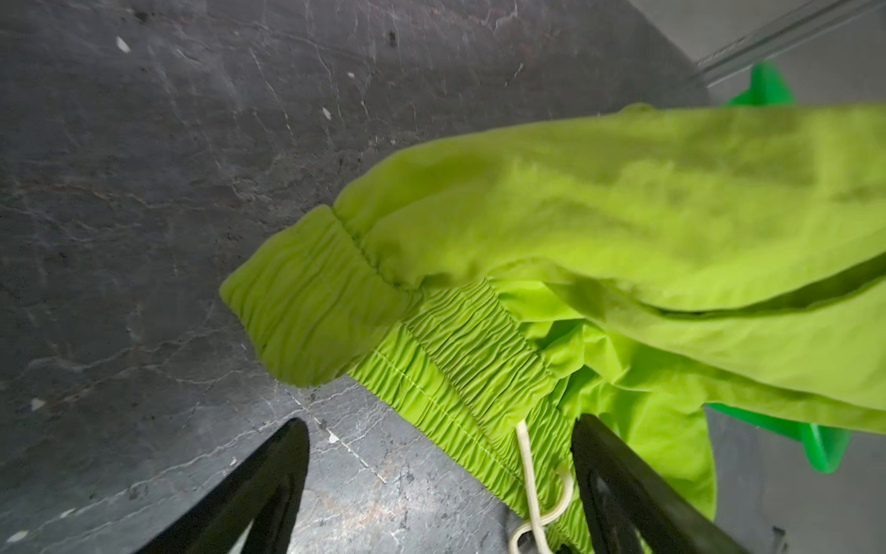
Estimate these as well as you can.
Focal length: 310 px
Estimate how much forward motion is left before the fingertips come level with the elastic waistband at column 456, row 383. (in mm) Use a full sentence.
The forward distance from the fingertips along the approach axis to the elastic waistband at column 456, row 383 is 57mm.
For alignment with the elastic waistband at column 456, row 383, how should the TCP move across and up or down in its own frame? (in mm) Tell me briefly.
Go 8mm right and 38mm down.
